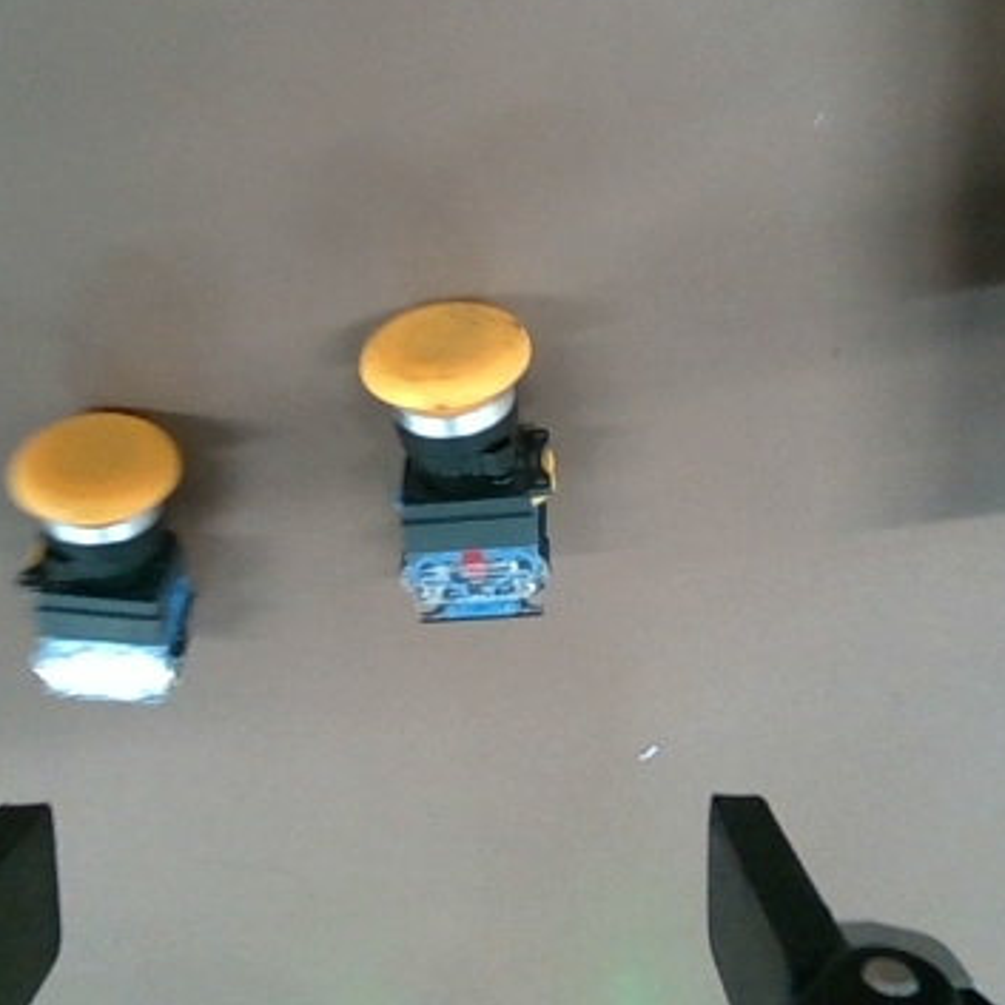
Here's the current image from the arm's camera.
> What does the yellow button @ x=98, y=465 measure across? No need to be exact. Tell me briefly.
40 mm, roughly.
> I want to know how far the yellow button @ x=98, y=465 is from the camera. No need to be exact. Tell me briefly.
267 mm, roughly.
